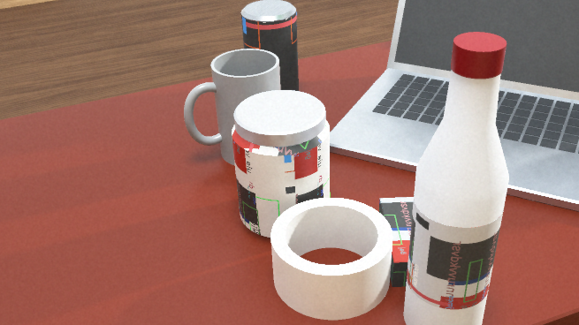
Of the laptop @ (552, 76) and the jar @ (279, 154), which has the smaller depth?
jar
Distance of the laptop @ (552, 76) relative to the jar @ (279, 154)? Measure in cm. Round it. Number only.
42
More than 20 centimetres between the camera and the bottle @ (459, 200)?
Yes
So which is further, pixel (395, 127) or pixel (407, 66)?
pixel (407, 66)
Tell me the distance between the camera and pixel (402, 238). Measure in cm. Round it. Number only.
54
Between pixel (402, 238) and the bottle @ (459, 200), how far is it? Measure in cm. Round it. Number only.
14
